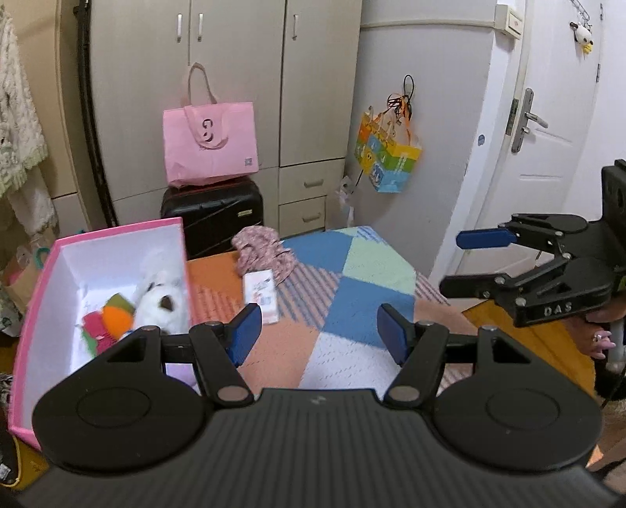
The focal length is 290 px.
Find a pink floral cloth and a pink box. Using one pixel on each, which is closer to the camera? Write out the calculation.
Pink floral cloth: pixel (259, 245), depth ≈ 44.5 cm
Pink box: pixel (88, 267), depth ≈ 33.7 cm
Comparison: 33.7 < 44.5
Closer to the camera: pink box
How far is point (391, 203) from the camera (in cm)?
114.1
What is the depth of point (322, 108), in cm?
115.1
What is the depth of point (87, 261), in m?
0.33
